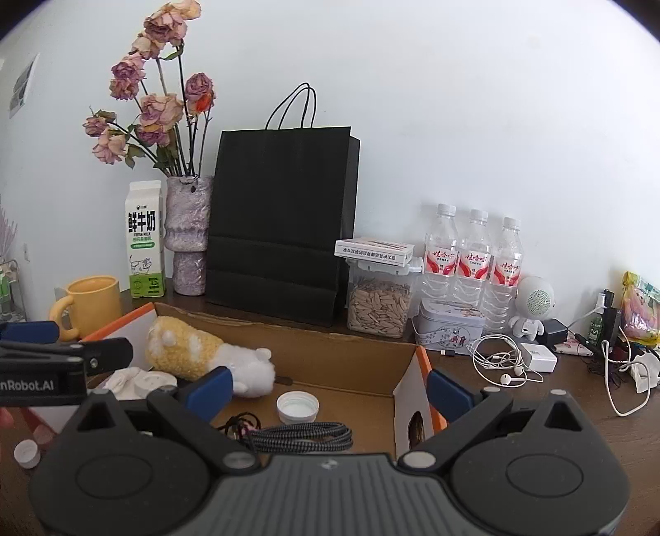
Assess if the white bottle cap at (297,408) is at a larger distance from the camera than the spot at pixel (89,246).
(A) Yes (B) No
B
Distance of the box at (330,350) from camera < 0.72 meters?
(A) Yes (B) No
A
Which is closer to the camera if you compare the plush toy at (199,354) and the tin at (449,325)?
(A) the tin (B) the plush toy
B
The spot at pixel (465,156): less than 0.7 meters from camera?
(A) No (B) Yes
B
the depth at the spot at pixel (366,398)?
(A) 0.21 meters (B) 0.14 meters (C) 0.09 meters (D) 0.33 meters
D
